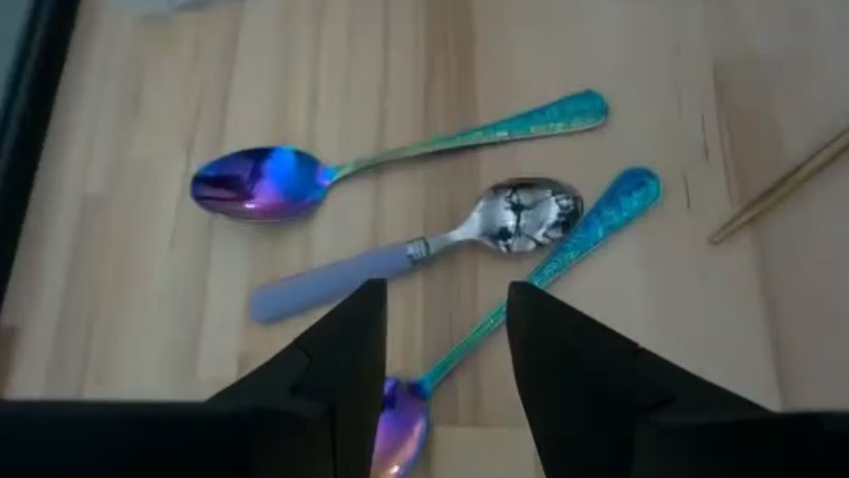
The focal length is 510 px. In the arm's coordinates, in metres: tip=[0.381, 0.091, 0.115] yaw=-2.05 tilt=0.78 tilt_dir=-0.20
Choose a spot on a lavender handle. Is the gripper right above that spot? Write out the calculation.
Lavender handle: at (422, 247)
Where the gripper would land: (510, 370)
Gap right in the picture ≈ -0.034 m
Gap up in the picture ≈ 0.054 m
Picture right, in the arm's axes = (cos(yaw), sin(yaw)) = (cos(-2.05), sin(-2.05)) = (-0.461, -0.887)
Picture up, in the arm's axes = (-sin(yaw), cos(yaw)) = (0.887, -0.461)
Move = gap right × picture right + gap up × picture up = -0.034 × (-0.461, -0.887) + 0.054 × (0.887, -0.461) = (0.064, 0.005) m
Goal = tip + move = (0.381, 0.091) + (0.064, 0.005) = (0.445, 0.096) m
Length of the move = √(0.064² + 0.005²) = 0.064 m
Lined up (within 0.02 m)? 0.064 ≥ 0.02, so no
